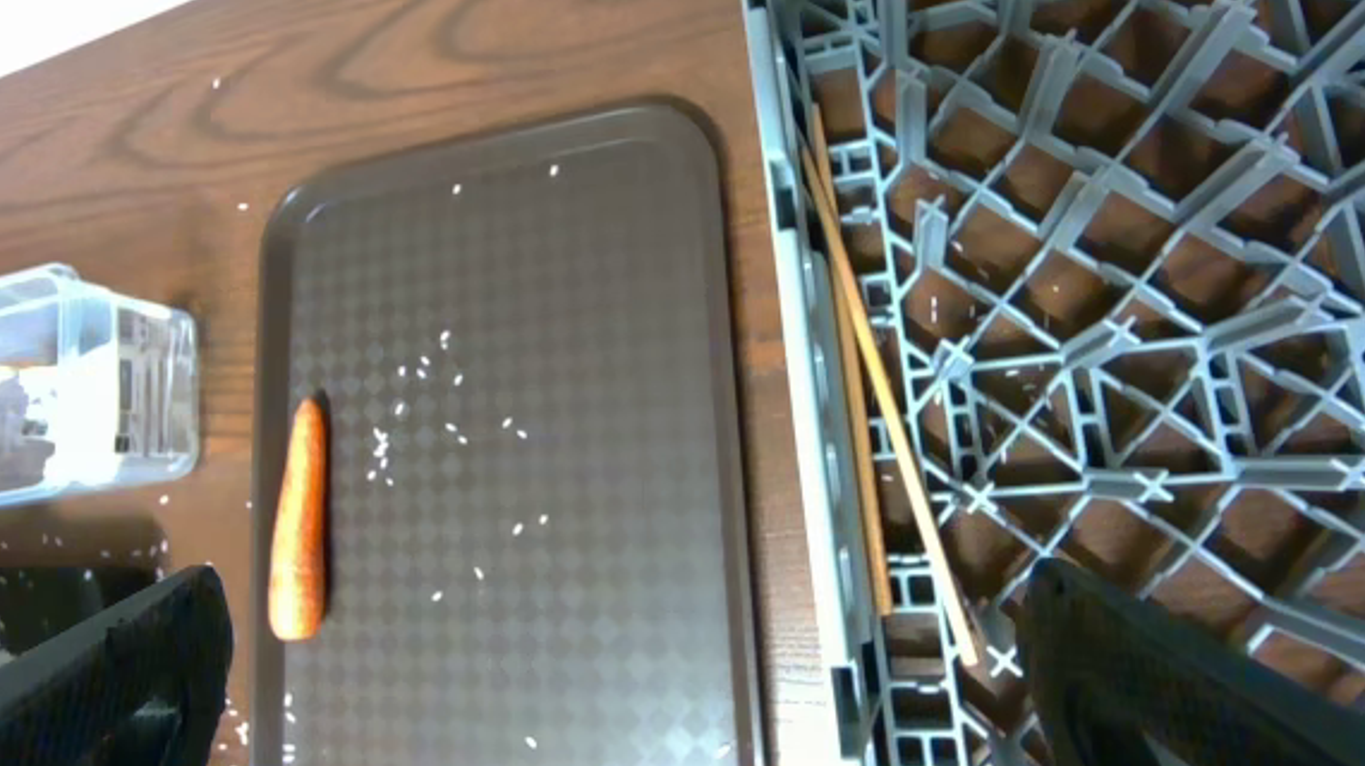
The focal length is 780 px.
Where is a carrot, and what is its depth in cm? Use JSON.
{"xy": [300, 513], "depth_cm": 45.1}
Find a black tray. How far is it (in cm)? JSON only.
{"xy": [532, 645], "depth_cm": 40.9}
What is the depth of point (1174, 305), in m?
0.32
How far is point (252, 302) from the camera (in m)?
0.52
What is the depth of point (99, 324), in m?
0.45
